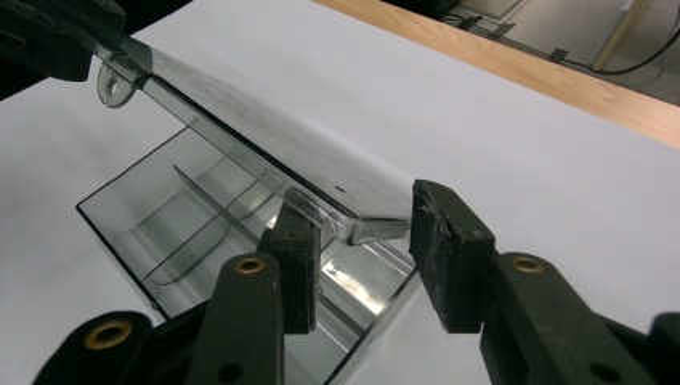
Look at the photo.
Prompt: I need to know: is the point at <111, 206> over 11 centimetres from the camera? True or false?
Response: True

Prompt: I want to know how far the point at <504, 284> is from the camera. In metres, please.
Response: 0.066 metres, roughly.

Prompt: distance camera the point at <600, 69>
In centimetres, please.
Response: Looks like 128.3 centimetres.

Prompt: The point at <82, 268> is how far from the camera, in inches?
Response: It's 9.3 inches away.

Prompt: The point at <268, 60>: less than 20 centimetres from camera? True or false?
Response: False

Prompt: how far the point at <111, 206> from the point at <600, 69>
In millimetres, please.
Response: My estimate is 1607 millimetres.

